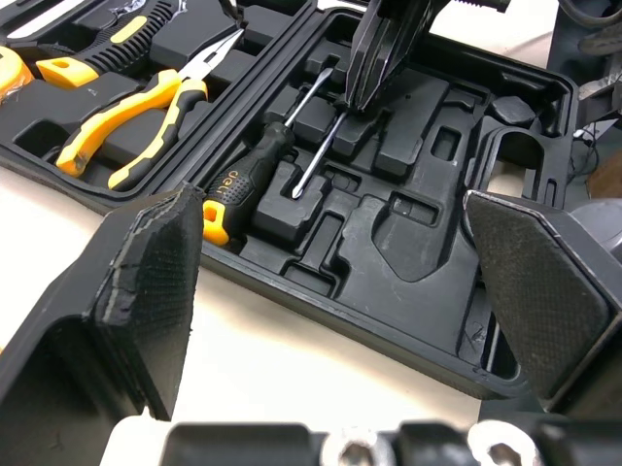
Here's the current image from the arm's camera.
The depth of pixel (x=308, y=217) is 19.8 cm.
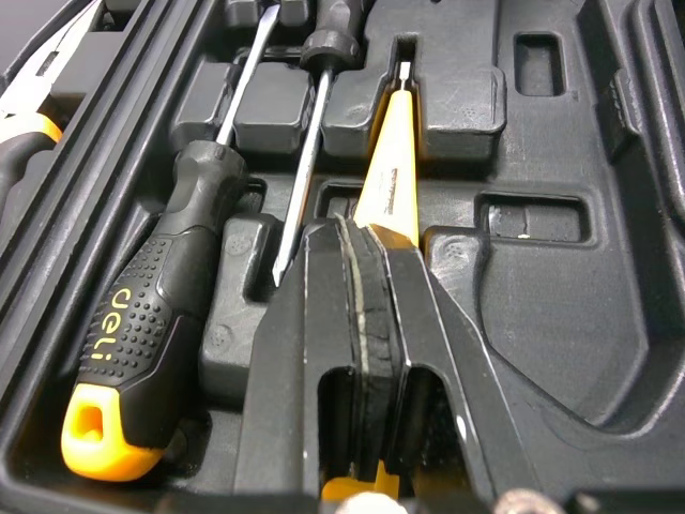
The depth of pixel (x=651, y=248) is 9.6 cm.
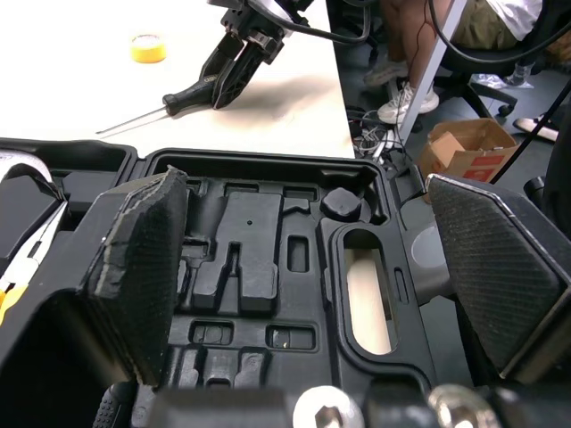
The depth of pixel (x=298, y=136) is 36.5 cm.
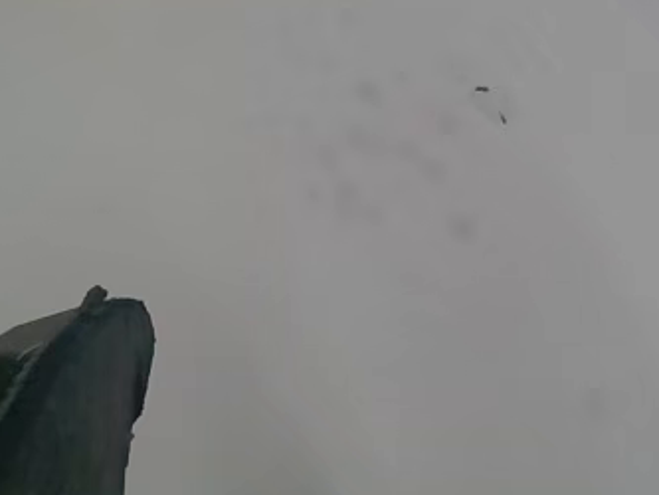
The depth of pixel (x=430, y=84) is 24.0 cm.
